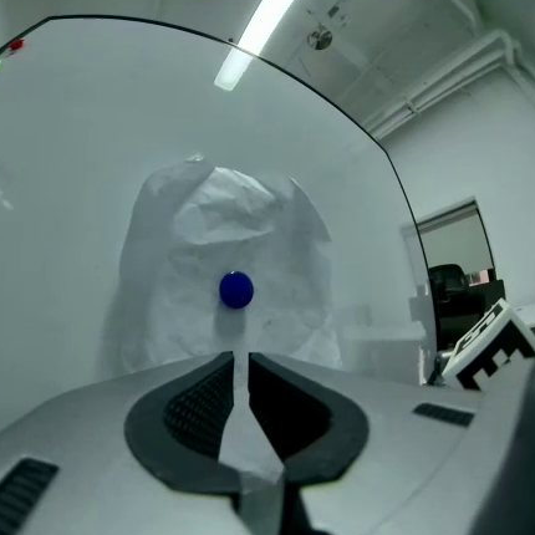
**Determine the physical width of the blue magnet. Answer in cm. Format: JSON**
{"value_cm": 2.7}

**Along the viewing direction, how far away is the blue magnet? Answer in cm. Format: JSON**
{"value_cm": 14.6}

